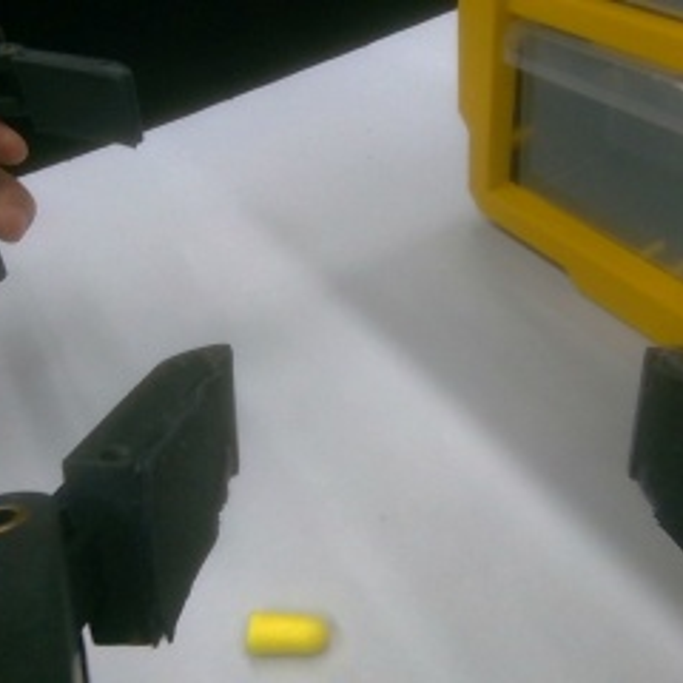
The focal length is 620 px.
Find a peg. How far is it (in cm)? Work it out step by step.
Position in the image: (288, 633)
Opposite edges: (246, 633), (331, 633)
Span in the image = 331 - 246 = 85 px
Actual span: about 2.6 cm
Depth = focal length * actual span / span in the image = 620 * 2.6 / 85 = 19.0 cm
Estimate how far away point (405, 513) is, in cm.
22.2
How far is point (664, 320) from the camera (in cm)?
25.3
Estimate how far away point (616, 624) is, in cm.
19.1
